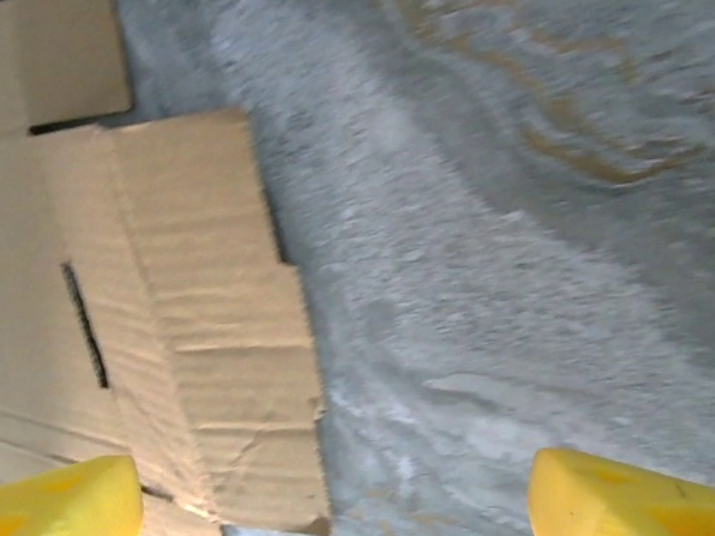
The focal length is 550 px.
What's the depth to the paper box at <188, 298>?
0.193 meters

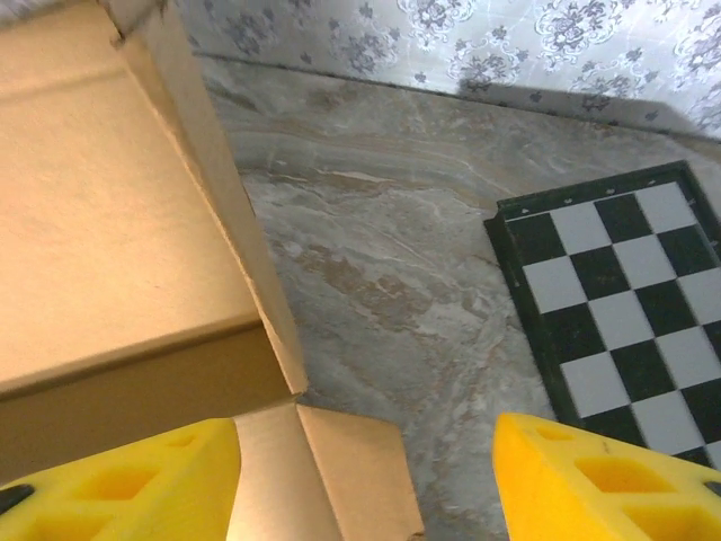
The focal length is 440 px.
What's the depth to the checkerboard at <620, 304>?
0.341 meters

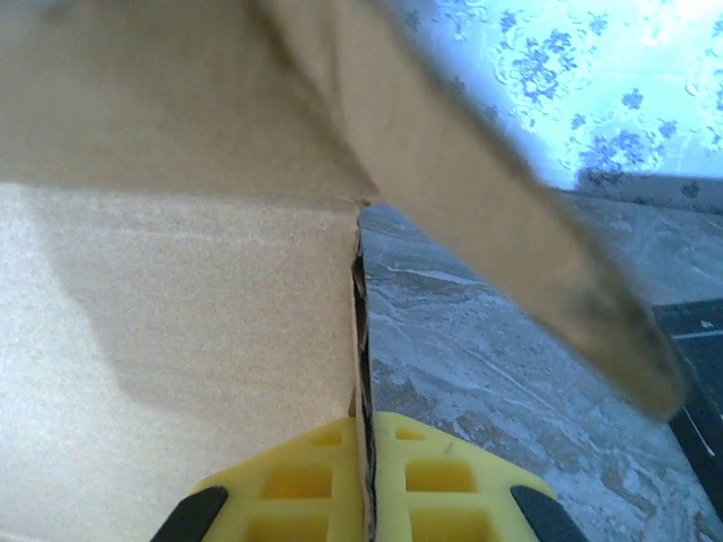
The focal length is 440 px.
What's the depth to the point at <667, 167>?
0.314 meters

